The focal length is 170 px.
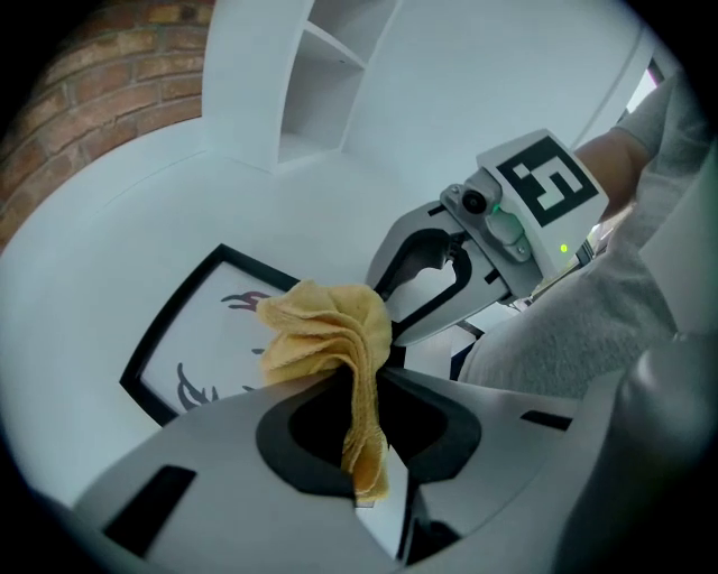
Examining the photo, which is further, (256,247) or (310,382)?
(256,247)

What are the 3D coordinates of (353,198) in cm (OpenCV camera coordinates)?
(-1.4, -16.3, 29.5)

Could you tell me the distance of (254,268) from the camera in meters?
0.141

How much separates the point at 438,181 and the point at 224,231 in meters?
0.531

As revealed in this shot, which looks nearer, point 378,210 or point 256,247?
point 256,247

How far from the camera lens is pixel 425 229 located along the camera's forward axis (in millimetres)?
129

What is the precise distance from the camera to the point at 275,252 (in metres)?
0.169

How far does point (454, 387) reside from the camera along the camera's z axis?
0.203 ft

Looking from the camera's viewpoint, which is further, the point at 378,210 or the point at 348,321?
the point at 378,210

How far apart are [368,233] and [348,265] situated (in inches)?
3.09

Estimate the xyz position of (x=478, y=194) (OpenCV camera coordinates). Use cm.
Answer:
(7.9, -6.2, 9.3)

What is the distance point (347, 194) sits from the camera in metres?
0.297

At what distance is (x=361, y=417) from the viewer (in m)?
0.088

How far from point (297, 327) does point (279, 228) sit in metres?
0.153

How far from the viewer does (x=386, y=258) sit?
5.41 inches

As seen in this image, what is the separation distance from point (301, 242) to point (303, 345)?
0.447 ft

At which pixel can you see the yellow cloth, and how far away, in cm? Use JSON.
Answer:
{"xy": [327, 335], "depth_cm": 9.6}

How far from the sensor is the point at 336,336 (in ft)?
0.318
